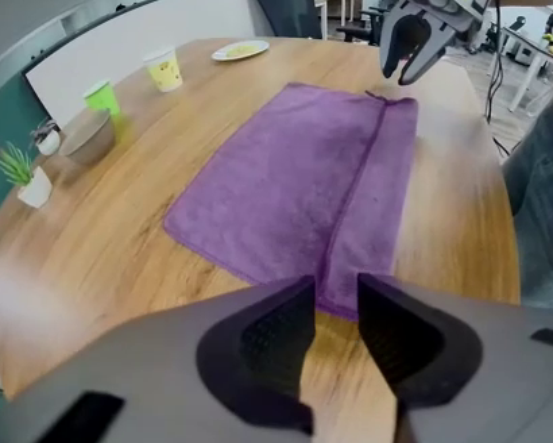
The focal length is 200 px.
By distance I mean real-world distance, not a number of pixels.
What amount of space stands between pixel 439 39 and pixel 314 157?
22.2 centimetres

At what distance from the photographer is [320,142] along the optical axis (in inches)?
8.91

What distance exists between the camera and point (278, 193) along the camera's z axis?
0.668 feet

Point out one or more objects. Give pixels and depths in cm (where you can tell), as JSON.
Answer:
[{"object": "small plant", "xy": [24, 169]}, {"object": "towel", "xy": [312, 184], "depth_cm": 20.0}, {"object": "green cup", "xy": [103, 99]}]

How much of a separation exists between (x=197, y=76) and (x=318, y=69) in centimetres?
28.8

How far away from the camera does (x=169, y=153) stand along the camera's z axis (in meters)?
0.27

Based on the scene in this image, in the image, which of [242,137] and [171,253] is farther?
[242,137]

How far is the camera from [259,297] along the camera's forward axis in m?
0.09

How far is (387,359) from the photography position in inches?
3.15

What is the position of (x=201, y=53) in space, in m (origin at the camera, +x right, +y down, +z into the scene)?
(-0.269, -0.498, 0.509)

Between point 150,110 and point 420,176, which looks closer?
point 420,176

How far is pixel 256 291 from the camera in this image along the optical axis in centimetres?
10.0

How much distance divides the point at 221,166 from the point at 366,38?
148.1 cm

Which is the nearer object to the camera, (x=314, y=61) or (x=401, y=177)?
(x=401, y=177)

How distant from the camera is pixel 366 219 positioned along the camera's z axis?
6.73 inches

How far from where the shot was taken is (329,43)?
0.41 m

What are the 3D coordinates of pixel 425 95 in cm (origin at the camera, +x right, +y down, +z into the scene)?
(24.9, -21.4, 23.9)

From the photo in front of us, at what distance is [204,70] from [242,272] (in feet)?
1.60
